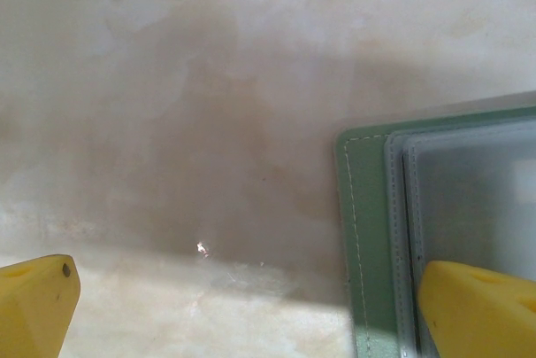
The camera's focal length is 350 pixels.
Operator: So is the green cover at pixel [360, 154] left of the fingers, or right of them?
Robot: I'd say right.
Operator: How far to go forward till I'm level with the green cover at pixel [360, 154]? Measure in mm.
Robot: 19mm.
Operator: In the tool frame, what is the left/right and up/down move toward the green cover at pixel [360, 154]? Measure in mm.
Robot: Shift 31mm to the right and 27mm up.
